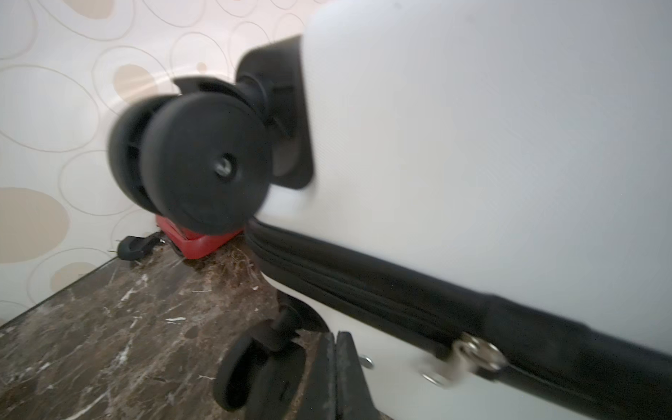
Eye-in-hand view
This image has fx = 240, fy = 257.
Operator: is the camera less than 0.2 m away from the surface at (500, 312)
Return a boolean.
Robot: true
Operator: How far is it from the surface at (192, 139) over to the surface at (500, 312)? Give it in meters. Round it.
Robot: The actual distance between the surface at (192, 139) and the surface at (500, 312) is close to 0.12 m.
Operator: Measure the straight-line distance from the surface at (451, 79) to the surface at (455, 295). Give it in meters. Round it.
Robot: The surface at (451, 79) and the surface at (455, 295) are 0.06 m apart.
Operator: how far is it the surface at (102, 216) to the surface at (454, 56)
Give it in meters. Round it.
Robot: The surface at (102, 216) and the surface at (454, 56) sit about 0.55 m from each other.
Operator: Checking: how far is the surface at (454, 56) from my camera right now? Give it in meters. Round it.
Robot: Along the camera's viewing axis, the surface at (454, 56) is 0.06 m out.
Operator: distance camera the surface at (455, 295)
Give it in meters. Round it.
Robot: The surface at (455, 295) sits 0.08 m from the camera.
